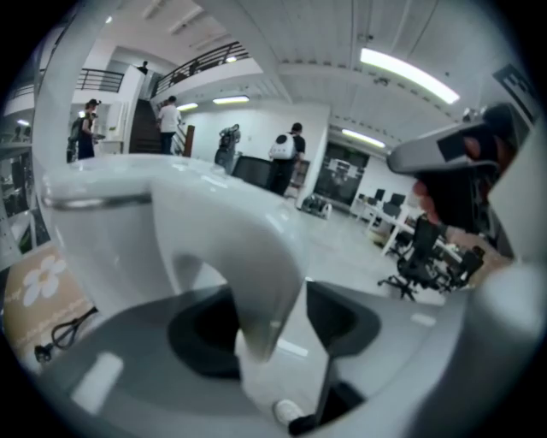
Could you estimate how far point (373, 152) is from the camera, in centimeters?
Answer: 372.5
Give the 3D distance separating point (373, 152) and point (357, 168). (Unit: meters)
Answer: 0.899
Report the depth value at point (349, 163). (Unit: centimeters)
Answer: 456.5
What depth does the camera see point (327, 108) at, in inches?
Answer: 92.6
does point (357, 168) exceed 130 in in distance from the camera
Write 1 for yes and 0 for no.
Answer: 1
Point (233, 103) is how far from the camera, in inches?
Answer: 118.3
